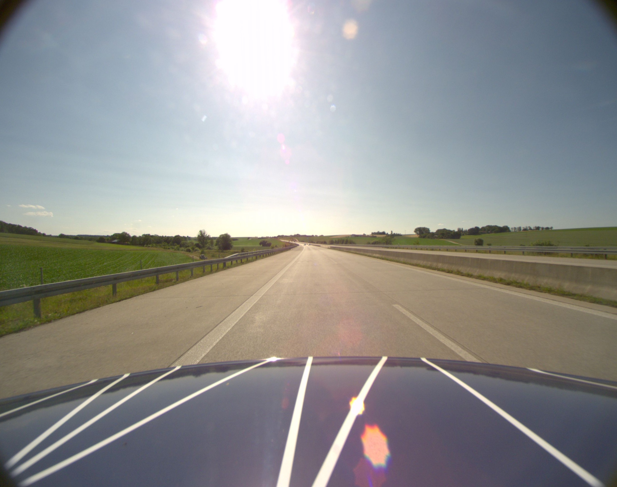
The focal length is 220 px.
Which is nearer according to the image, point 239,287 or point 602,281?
point 602,281

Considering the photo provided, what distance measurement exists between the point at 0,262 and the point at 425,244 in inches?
4441

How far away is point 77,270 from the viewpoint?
184 feet

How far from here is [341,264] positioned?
55.9ft

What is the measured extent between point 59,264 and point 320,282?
100 m

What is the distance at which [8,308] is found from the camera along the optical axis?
460 cm

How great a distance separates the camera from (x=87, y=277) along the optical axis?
4578 cm

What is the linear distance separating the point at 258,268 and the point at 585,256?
26513 mm

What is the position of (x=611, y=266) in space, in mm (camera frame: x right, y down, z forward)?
(17200, 1315, 12240)

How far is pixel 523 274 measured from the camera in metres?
6.92

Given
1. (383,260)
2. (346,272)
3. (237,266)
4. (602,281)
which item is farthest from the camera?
(383,260)

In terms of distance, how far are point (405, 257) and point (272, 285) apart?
10.8m

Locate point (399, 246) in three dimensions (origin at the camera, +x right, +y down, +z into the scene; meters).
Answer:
(21.52, 0.86, 51.51)

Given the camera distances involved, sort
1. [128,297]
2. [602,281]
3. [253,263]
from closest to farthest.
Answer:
[602,281] → [128,297] → [253,263]

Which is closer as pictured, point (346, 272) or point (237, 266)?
point (346, 272)

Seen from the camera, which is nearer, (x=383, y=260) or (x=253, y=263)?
(x=383, y=260)

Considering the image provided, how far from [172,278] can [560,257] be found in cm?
2972

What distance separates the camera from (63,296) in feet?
18.5

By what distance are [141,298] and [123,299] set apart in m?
0.59

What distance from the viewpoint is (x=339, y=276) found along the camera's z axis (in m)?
10.7

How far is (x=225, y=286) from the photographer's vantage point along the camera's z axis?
940 centimetres

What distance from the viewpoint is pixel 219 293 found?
26.1ft

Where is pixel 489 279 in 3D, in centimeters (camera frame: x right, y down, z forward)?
(672, 133, 805)
